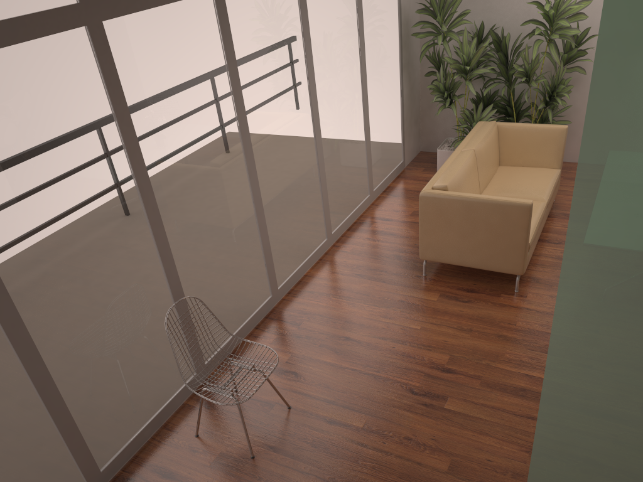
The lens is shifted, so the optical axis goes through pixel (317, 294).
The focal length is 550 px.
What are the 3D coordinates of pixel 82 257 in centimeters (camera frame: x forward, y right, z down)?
(291, -123, -20)

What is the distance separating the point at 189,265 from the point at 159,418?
104 cm

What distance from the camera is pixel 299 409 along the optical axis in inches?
146

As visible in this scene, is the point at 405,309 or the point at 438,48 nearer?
the point at 405,309

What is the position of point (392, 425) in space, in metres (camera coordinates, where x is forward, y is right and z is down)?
(3.51, 0.47, 0.83)

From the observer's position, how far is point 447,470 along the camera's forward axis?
319 cm

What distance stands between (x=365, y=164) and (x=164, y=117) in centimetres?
299

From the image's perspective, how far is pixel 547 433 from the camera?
2473 mm

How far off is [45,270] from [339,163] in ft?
10.6

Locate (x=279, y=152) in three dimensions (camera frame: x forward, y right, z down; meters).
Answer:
(4.37, -0.30, -1.12)

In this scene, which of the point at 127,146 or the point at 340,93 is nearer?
the point at 127,146

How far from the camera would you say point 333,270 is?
512 cm

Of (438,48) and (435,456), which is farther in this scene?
(438,48)

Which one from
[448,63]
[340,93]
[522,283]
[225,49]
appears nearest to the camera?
[225,49]

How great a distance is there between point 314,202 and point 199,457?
2523 millimetres

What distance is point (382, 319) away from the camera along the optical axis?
4.42 meters

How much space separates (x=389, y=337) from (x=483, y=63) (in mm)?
3738

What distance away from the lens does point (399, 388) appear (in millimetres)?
3775

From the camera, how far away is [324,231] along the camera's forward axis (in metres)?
5.29

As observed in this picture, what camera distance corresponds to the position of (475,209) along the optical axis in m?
4.30

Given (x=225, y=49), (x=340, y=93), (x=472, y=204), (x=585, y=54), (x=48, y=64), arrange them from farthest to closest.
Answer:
1. (x=585, y=54)
2. (x=340, y=93)
3. (x=472, y=204)
4. (x=225, y=49)
5. (x=48, y=64)

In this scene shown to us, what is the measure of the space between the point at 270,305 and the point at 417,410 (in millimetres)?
1632

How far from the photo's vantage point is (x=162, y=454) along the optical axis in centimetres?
352
